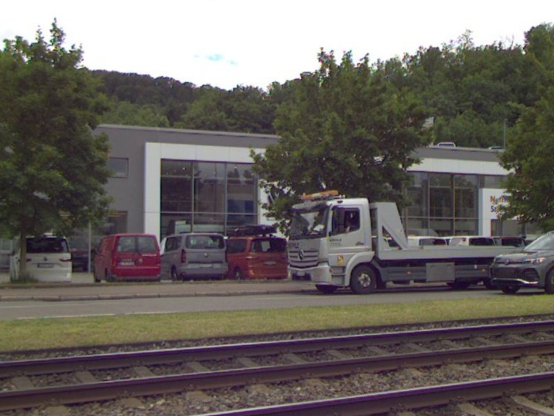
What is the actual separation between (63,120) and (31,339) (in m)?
13.8

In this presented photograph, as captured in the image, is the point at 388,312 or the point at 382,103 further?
the point at 382,103

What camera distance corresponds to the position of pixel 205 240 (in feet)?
87.8

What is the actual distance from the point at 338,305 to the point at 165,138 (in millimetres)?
26267

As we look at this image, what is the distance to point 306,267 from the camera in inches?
782

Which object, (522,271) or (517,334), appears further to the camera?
(522,271)

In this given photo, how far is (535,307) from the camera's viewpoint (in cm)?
1263

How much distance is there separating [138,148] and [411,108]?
1634 centimetres

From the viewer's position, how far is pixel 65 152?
68.2 feet

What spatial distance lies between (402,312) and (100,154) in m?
13.8

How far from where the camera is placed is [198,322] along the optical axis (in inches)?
387

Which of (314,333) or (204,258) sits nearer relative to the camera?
(314,333)

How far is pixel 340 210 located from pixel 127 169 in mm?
18245

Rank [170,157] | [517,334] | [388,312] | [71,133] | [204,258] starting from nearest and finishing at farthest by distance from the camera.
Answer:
[517,334] → [388,312] → [71,133] → [204,258] → [170,157]

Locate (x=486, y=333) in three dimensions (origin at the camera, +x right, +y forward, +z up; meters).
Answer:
(2.99, 10.37, -1.72)

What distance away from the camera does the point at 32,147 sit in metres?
20.2

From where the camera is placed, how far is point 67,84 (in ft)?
66.2

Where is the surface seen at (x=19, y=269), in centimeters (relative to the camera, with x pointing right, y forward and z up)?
(-796, 2198, -182)

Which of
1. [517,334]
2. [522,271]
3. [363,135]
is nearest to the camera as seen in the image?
[517,334]

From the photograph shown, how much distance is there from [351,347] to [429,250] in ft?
41.8

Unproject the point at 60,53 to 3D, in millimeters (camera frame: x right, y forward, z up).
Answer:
(-6506, 21496, 4445)

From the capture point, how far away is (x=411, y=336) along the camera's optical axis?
992cm

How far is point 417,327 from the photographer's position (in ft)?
34.0
